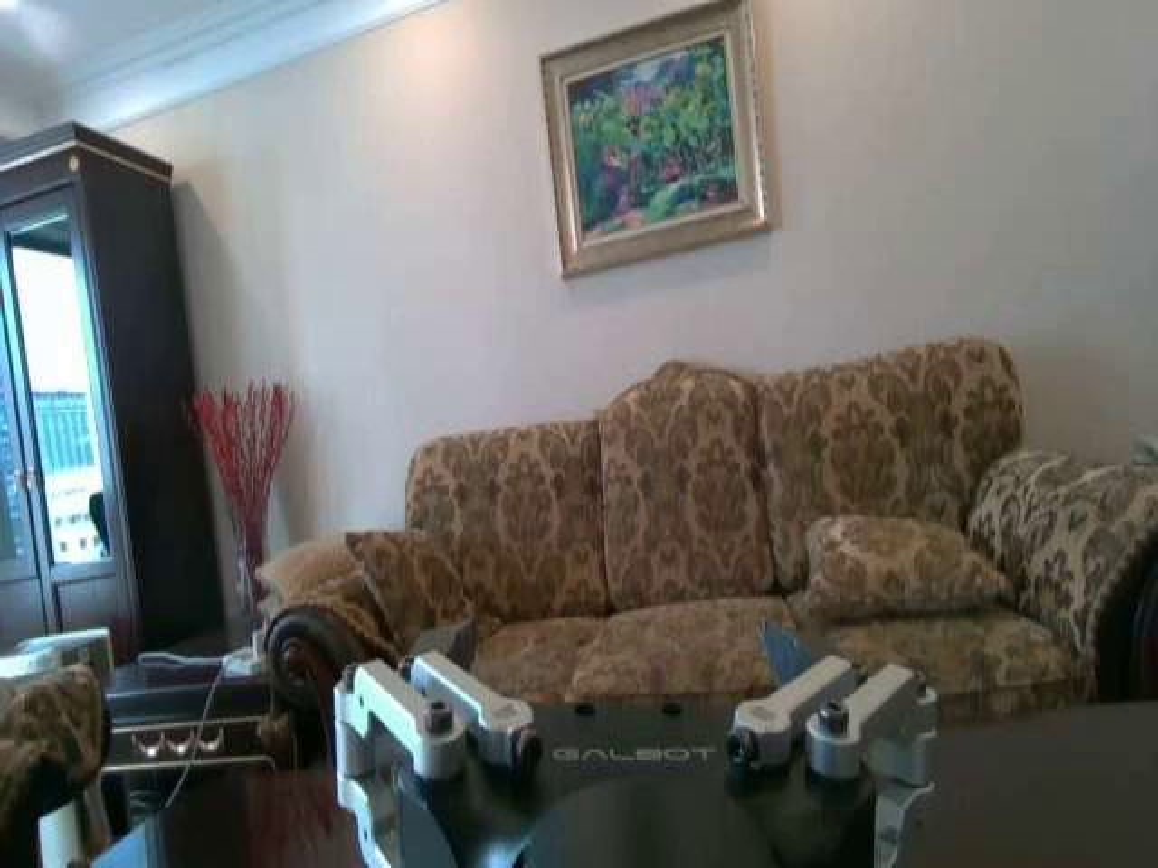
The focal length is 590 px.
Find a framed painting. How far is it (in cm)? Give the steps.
Position in the image: (655, 131)
Endpoints: (550, 148), (764, 126)
Span in pixels = sqrt((764 - 550)^2 + (148 - 126)^2) = 215 px
Physical span: about 80.0 cm
Distance = focal length * physical span / span in pixels = 590 * 80.0 / 215 = 219.5 cm
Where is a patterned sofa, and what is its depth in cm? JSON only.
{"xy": [722, 527], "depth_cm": 187.2}
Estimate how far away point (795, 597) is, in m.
1.748
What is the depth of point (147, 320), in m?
2.501
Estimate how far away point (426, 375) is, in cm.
246.3
